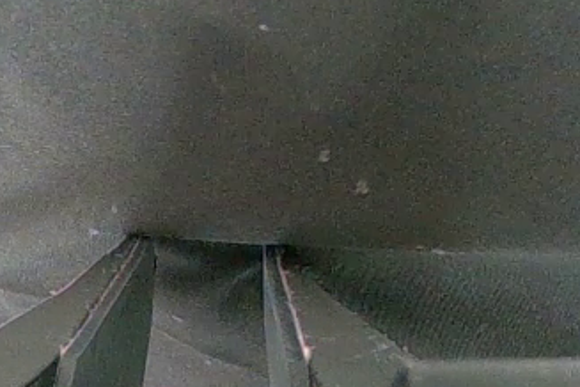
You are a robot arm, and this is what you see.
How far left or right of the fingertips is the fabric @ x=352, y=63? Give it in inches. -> right: 1.1
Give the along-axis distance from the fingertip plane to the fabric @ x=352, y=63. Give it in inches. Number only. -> 0.7
